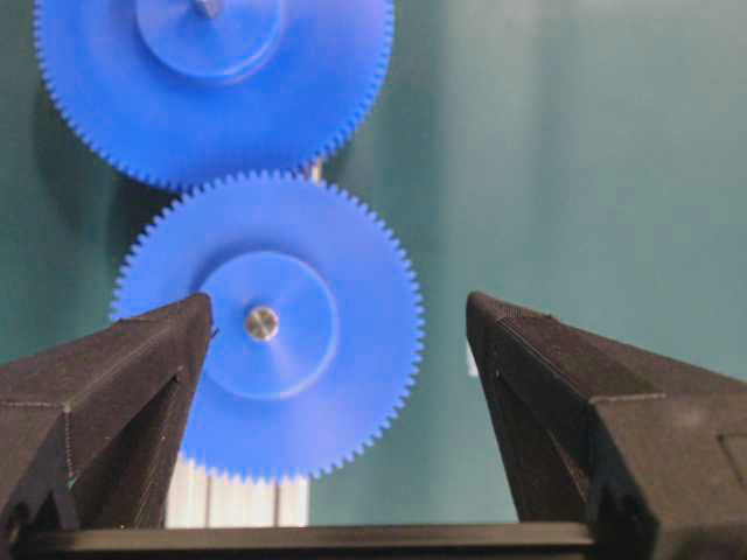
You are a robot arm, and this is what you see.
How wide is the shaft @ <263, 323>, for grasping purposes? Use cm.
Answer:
I'd put it at 1.1 cm.
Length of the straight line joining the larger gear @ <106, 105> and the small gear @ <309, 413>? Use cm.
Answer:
Roughly 15.3 cm.
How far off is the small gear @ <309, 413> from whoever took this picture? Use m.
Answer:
0.283 m, roughly.
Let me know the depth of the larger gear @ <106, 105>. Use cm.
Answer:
Somewhere near 31.0 cm.
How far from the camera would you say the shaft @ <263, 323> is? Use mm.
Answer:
Its depth is about 273 mm.
